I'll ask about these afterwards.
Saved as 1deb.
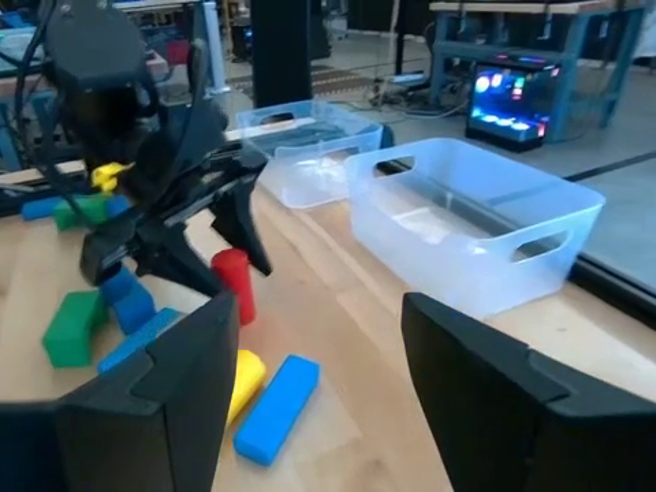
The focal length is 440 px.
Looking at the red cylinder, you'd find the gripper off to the right in this shot.
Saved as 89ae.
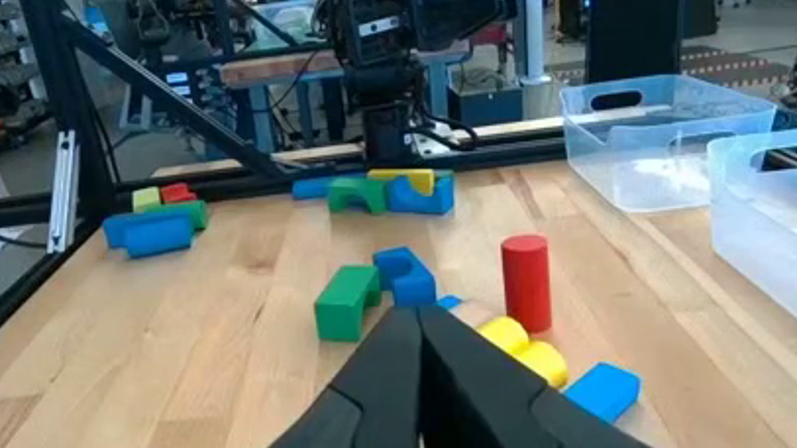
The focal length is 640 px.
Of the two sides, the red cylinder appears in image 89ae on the right.
